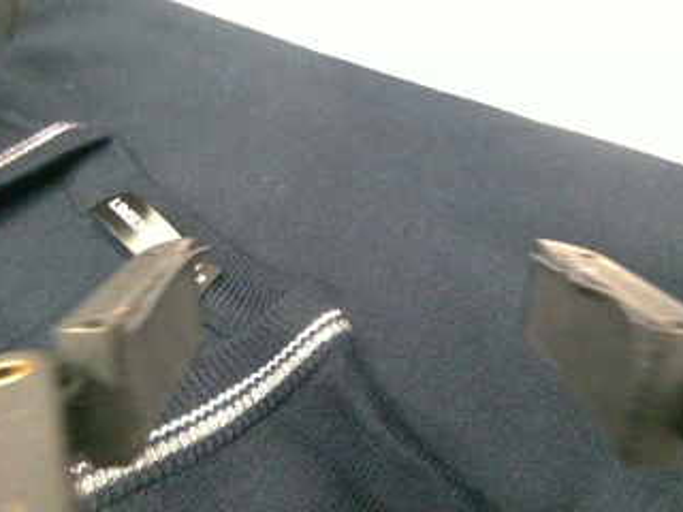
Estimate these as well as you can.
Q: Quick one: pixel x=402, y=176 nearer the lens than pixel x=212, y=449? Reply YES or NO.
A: NO
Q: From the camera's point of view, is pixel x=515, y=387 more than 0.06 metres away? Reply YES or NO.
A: YES
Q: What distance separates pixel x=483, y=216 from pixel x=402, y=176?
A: approximately 0.036 metres
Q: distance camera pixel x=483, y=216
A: approximately 0.170 metres
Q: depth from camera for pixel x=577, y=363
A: approximately 0.083 metres
